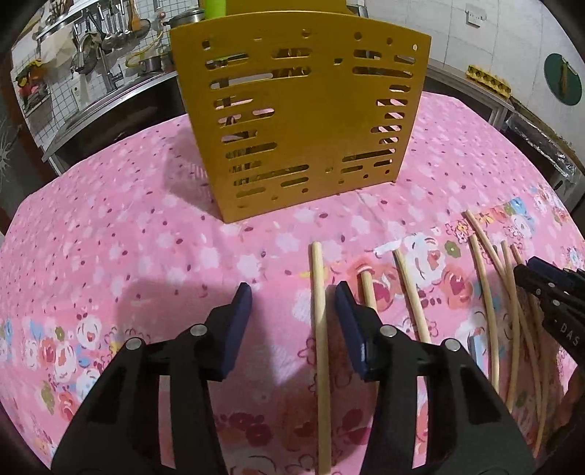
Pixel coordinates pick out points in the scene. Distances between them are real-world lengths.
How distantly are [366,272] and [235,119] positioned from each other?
4.44 inches

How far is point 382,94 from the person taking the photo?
112 millimetres

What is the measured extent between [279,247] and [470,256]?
0.146 metres

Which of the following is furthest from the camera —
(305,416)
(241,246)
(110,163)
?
(110,163)

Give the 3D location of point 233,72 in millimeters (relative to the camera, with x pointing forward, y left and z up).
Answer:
(81, 26, 73)

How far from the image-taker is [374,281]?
0.128m

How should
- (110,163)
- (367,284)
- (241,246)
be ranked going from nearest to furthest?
1. (367,284)
2. (241,246)
3. (110,163)

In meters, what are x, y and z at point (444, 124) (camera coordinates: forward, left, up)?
(0.267, -0.241, 0.172)

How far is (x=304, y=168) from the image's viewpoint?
0.467ft

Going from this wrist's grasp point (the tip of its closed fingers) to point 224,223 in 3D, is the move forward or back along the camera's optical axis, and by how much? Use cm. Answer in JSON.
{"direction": "forward", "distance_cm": 2.5}

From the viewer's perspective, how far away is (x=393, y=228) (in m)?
0.150

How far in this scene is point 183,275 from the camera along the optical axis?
0.131 meters

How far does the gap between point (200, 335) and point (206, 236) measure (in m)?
0.088

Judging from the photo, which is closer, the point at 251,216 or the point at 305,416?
the point at 305,416

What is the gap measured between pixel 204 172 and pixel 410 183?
0.610 ft

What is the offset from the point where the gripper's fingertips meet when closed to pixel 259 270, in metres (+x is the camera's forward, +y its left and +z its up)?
(0.004, 0.019, 0.012)

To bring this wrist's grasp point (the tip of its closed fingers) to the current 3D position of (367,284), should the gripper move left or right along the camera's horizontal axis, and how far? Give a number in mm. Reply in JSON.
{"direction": "right", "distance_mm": 44}

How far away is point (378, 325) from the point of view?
3.14 inches

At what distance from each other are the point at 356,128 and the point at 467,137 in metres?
0.279

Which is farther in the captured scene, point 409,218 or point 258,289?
point 409,218

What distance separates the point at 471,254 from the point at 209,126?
0.651 feet

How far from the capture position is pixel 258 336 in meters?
0.111

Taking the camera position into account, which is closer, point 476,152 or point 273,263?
point 273,263

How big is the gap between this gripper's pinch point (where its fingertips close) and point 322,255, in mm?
30

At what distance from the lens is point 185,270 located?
13.4cm

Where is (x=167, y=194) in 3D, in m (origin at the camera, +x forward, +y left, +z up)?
(0.174, 0.109, 0.034)

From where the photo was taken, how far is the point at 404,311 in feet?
0.379
